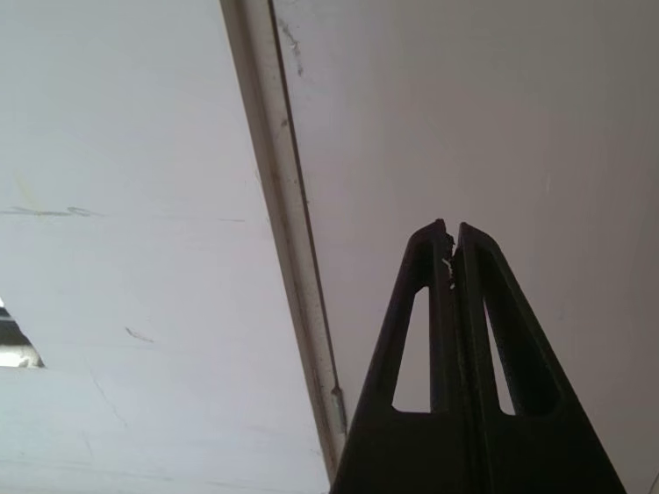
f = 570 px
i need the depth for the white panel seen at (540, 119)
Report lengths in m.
0.521 meters

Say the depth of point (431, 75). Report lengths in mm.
521 millimeters

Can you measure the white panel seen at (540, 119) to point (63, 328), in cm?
67.9 centimeters

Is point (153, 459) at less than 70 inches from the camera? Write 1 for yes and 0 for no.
1

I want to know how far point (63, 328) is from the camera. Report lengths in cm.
83.2 centimeters

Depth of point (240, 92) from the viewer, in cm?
54.2 centimeters

